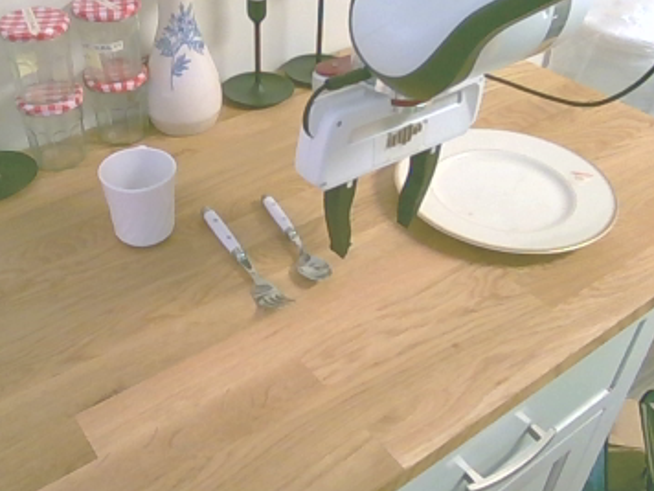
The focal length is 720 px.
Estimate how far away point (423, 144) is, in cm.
66.3
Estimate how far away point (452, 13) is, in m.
0.42
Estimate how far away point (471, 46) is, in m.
0.42
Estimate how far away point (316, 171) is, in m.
0.60
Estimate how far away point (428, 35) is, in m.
0.43
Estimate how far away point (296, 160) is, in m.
0.62
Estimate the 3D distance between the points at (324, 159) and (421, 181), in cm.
15.5
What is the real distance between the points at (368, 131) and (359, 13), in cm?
16.5
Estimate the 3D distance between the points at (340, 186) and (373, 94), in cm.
8.7
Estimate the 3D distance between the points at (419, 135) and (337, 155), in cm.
9.9
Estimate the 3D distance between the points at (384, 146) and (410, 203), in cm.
11.2
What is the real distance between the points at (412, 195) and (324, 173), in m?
0.15
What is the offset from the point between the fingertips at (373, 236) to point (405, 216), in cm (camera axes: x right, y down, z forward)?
3.4, -2.0, 1.1
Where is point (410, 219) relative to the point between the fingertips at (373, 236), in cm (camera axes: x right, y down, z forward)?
3.8, -1.7, 0.6
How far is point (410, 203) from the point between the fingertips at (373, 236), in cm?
4.9
